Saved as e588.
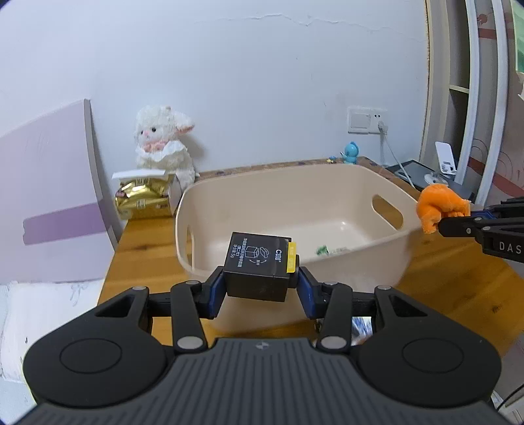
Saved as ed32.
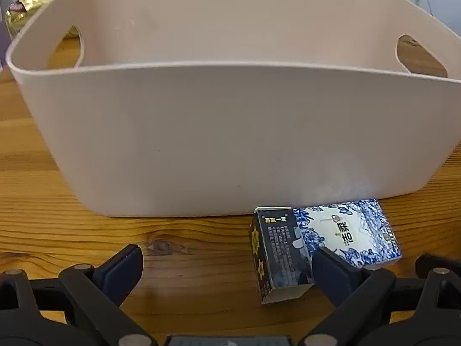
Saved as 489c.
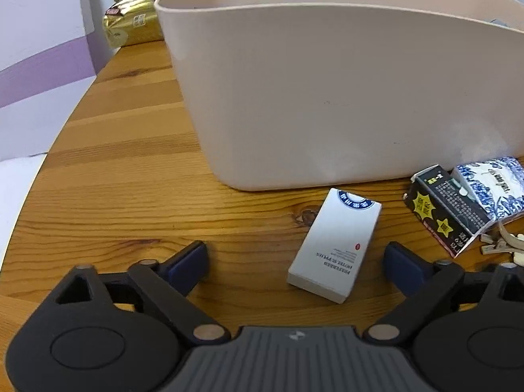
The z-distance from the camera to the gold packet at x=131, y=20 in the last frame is 0.347 m.
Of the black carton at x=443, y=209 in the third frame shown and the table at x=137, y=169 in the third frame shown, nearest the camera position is the black carton.
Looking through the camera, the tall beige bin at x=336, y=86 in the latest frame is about 0.121 m away.
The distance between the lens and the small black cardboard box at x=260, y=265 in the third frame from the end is 0.134 m.
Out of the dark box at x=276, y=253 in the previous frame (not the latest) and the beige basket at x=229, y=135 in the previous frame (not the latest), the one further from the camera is the dark box.
